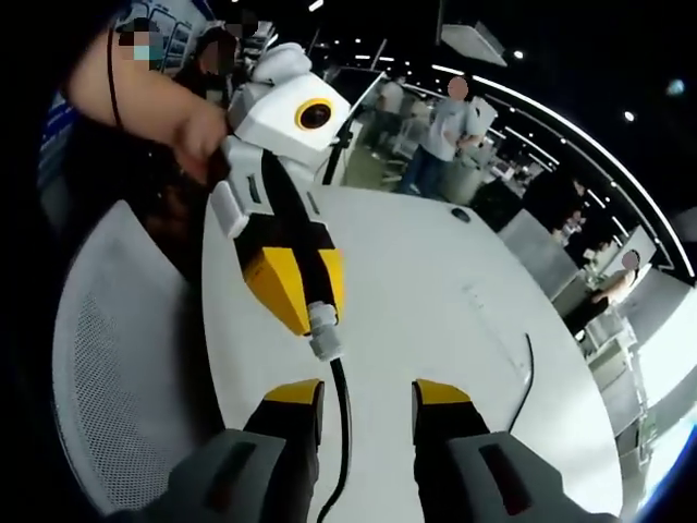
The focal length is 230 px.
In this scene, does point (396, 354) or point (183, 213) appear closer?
point (396, 354)

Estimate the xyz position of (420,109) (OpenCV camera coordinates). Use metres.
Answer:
(1.060, -2.755, 3.133)

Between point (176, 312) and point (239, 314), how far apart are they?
0.113 meters

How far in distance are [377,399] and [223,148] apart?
1.111 feet

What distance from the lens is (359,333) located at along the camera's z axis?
362 mm

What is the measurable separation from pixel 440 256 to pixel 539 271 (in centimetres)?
69.5

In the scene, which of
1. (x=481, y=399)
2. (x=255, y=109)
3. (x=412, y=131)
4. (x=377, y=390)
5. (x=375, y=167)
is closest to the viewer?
(x=255, y=109)

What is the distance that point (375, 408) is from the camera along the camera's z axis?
0.283m

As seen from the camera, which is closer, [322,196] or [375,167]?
[322,196]

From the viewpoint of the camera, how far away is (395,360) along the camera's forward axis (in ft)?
1.150

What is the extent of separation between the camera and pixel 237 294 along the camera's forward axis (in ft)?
1.066

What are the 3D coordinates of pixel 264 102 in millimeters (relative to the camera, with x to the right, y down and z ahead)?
(-59, -104, 106)

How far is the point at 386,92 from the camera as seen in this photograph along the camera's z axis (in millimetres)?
3055

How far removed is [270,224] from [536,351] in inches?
29.13

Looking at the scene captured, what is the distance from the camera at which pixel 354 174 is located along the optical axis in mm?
2825

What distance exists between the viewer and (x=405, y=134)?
249.7cm

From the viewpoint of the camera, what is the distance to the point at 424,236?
66.7 cm

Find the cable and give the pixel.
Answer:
(345, 437)
